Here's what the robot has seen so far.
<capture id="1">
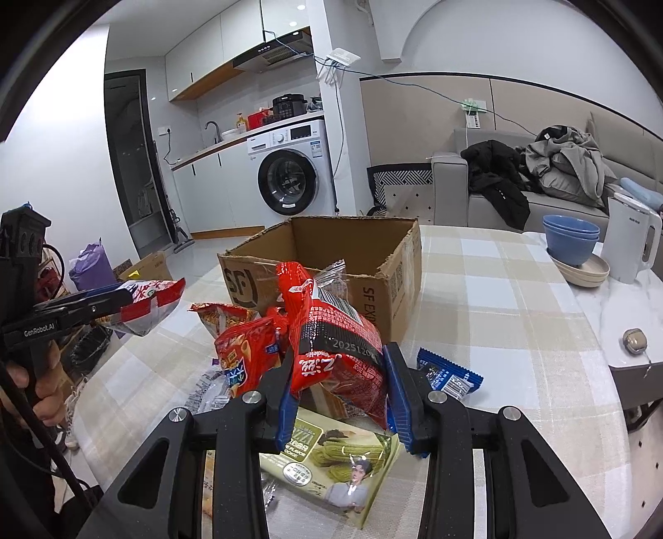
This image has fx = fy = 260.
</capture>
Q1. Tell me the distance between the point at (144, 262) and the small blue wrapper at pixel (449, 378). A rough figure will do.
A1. 69 in

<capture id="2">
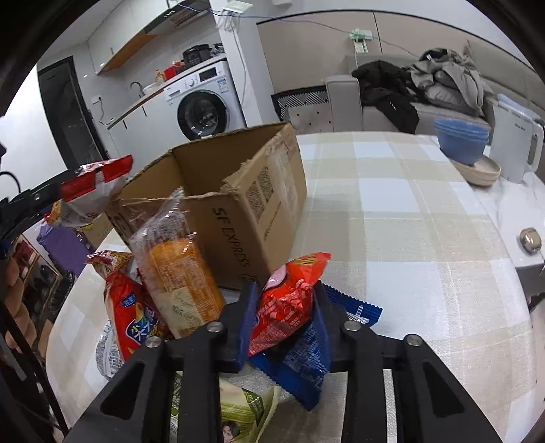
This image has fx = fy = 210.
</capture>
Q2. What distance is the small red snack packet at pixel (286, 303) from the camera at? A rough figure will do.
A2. 4 in

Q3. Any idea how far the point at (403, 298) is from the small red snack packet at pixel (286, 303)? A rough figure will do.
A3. 5 in

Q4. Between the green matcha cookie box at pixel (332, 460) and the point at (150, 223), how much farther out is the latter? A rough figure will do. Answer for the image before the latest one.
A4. 105 in

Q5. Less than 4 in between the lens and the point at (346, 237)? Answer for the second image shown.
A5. nope

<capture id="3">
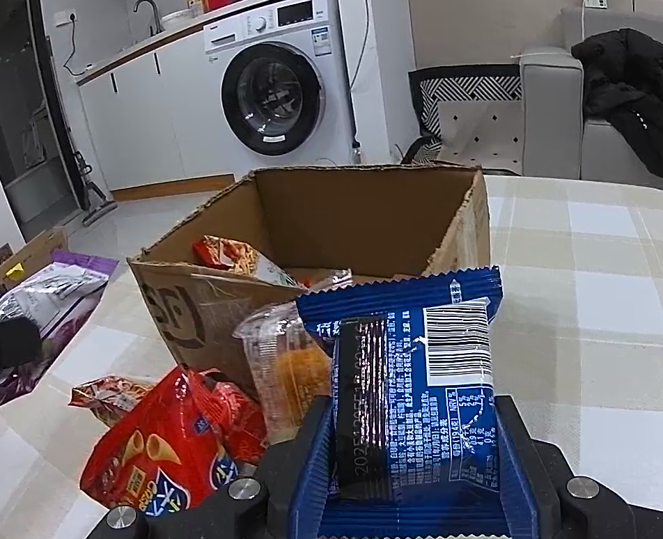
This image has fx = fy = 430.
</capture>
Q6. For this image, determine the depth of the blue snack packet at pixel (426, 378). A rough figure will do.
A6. 4 in

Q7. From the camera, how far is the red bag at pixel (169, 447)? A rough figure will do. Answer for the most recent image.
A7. 7 in

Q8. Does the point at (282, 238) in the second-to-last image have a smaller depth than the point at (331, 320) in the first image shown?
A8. nope

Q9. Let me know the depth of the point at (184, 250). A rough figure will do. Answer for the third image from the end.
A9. 93 in

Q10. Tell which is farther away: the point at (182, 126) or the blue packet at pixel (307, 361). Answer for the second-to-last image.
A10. the point at (182, 126)

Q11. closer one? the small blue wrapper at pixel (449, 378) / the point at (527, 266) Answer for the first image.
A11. the small blue wrapper at pixel (449, 378)

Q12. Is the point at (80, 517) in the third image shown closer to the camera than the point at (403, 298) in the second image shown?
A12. nope

